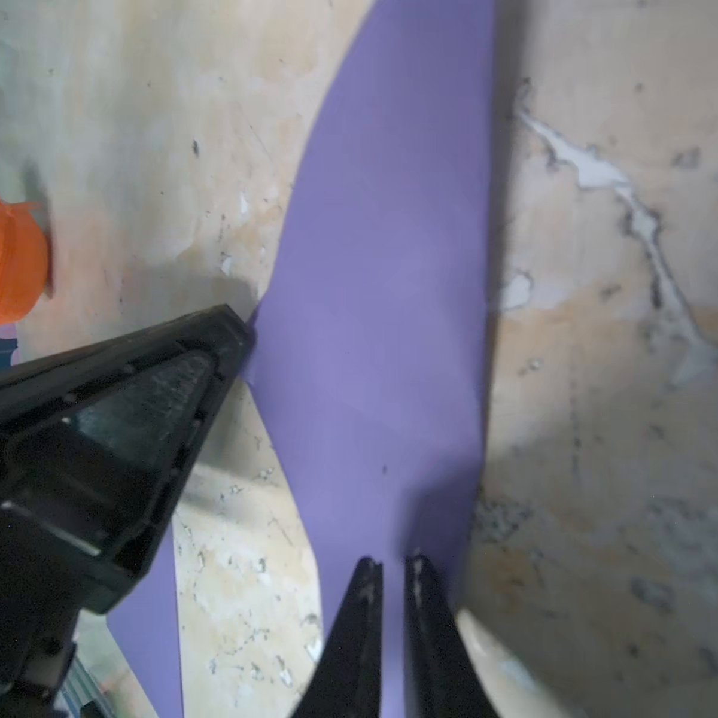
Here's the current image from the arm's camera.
How far would my fingertips travel in a straight line to get to the paper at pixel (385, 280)? Roughly is fine.

~3 in.

